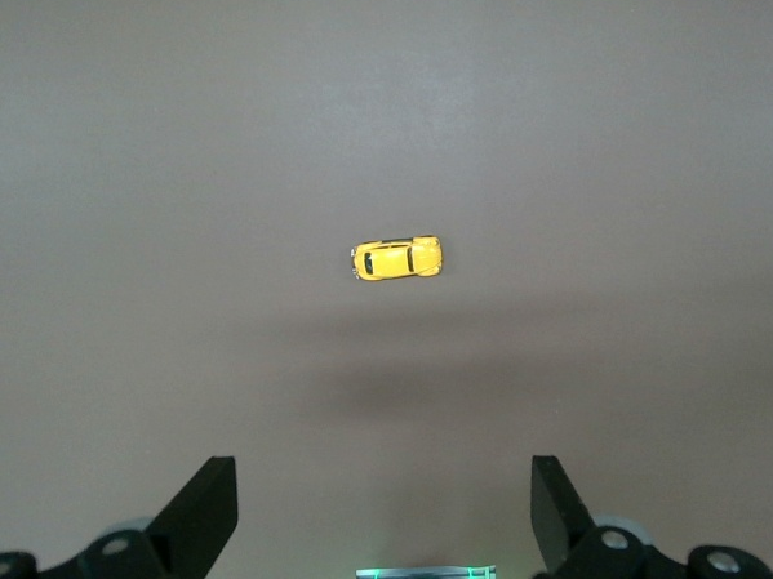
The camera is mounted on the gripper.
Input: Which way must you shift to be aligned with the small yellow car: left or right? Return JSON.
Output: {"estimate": "left"}
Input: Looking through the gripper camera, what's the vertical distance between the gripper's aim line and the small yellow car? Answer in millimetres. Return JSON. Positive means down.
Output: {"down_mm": -43}
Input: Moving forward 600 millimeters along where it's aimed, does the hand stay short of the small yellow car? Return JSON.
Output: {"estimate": false}
